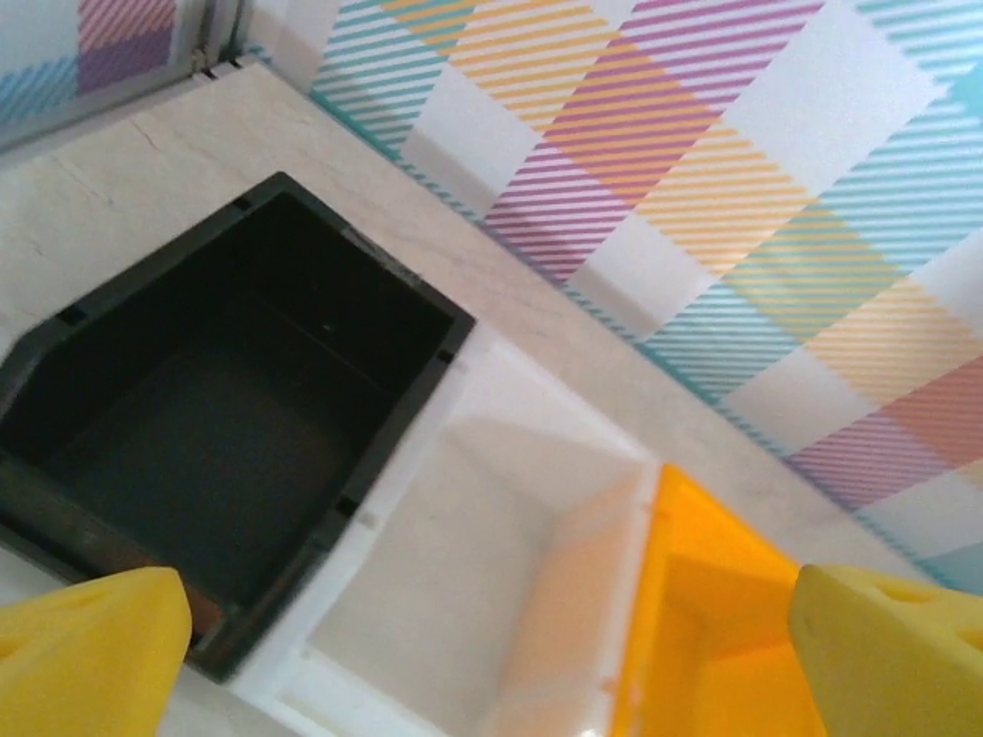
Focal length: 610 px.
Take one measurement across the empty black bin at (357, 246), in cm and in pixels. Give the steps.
Actual size ≈ 18.2 cm
Edges: (81, 573), (340, 217)
Apparent size = sqrt((340 - 81)^2 + (573 - 217)^2) = 440 px
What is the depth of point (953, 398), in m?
0.463
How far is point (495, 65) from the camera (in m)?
0.426
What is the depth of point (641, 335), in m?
0.522
